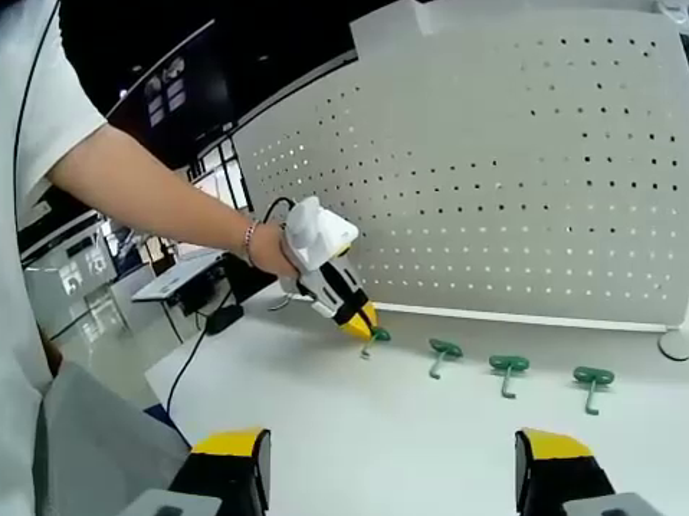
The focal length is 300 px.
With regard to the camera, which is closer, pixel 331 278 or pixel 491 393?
pixel 491 393

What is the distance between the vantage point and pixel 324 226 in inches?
13.45

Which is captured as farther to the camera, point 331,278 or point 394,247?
point 394,247

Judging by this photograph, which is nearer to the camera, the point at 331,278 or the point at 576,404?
the point at 576,404

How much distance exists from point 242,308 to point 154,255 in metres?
4.862

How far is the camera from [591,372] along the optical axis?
7.90 inches

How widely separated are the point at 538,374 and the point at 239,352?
0.457 meters

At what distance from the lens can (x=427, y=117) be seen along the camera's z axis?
0.320 metres

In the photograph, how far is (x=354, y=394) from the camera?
31.7 centimetres

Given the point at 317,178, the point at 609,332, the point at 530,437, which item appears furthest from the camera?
the point at 317,178

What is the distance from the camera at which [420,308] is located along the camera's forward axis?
0.442 meters

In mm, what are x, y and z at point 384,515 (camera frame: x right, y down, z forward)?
(23, 194, 168)

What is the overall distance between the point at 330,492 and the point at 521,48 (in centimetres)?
46.2

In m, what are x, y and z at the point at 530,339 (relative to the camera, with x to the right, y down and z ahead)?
(0.218, 0.094, 0.302)

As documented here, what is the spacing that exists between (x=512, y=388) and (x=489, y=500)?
0.412 feet

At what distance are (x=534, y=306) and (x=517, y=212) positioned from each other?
0.124 meters

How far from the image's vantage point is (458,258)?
1.212 feet

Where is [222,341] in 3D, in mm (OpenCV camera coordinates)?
(-248, 158, 557)

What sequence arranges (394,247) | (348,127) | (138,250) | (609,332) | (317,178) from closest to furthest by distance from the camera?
1. (609,332)
2. (348,127)
3. (394,247)
4. (317,178)
5. (138,250)

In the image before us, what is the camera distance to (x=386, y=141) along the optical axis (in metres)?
0.369

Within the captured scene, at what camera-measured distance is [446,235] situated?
14.49 inches

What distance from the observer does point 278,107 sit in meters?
0.461

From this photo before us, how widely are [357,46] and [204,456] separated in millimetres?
3386
